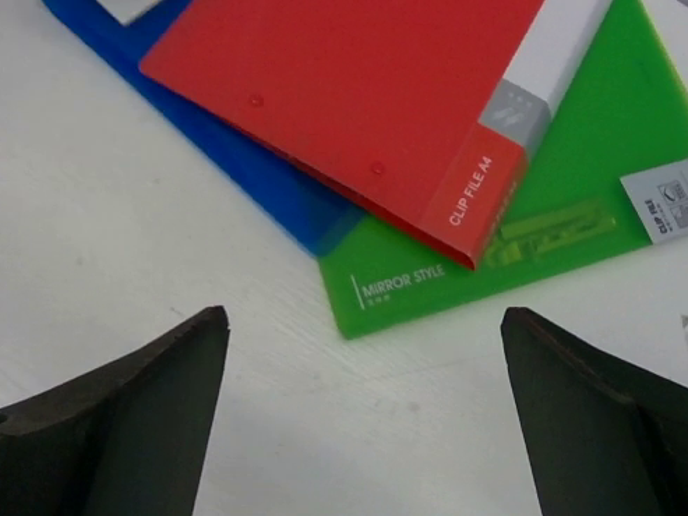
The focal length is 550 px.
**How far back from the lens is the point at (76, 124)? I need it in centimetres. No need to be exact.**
Somewhere near 34 cm.

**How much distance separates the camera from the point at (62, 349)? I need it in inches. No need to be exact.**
About 12 in from the camera.

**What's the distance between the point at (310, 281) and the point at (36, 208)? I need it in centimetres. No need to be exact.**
Around 16 cm.

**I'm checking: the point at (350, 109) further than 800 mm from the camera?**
No

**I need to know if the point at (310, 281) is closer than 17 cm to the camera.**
No

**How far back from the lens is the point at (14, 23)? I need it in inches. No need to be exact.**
The depth is 14 in.

